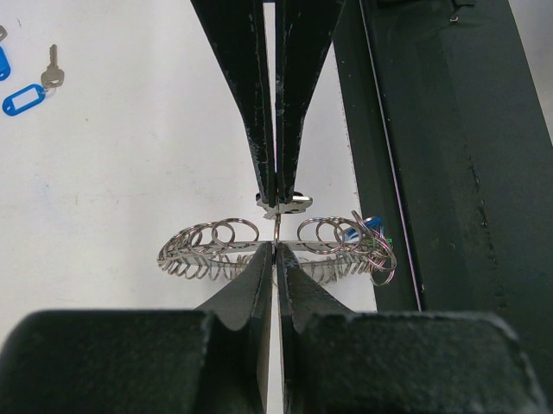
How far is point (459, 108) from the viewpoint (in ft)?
0.98

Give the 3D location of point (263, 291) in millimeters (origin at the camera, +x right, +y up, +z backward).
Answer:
(-4, -22, -93)

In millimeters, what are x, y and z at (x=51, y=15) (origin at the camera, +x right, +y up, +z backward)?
(-256, 222, -379)

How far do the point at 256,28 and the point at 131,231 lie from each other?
26.7 cm

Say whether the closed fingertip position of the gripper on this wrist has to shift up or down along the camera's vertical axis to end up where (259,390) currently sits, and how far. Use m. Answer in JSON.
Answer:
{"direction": "down", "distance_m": 0.017}

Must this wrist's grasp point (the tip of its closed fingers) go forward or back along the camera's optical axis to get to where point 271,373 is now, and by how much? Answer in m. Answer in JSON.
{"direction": "back", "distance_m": 0.041}

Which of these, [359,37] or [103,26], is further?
[103,26]

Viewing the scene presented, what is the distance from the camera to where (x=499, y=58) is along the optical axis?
0.30m

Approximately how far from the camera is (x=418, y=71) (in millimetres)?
312

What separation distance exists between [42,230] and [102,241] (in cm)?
6.4

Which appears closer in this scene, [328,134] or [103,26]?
[328,134]

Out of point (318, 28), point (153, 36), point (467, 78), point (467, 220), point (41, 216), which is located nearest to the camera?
point (318, 28)

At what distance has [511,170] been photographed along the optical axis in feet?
0.93

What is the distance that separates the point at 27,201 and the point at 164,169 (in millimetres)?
143

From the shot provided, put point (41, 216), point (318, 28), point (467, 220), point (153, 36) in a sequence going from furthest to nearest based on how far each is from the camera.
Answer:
point (153, 36) > point (41, 216) > point (467, 220) > point (318, 28)

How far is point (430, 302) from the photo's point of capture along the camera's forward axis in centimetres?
27.0

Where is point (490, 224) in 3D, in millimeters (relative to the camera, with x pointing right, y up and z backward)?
(174, -10, -276)

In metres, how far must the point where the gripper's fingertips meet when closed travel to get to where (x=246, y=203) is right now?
0.16

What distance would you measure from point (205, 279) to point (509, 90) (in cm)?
31.6

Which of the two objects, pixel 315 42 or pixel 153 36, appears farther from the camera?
pixel 153 36

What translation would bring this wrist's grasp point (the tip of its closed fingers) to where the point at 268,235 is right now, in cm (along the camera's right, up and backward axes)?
(-0.7, -0.3, -14.8)

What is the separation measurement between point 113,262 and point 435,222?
286 millimetres

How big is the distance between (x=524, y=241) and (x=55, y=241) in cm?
41.3

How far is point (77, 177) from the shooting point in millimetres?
331

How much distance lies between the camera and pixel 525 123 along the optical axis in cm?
29.0

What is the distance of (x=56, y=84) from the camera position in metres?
0.36

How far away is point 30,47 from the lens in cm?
37.3
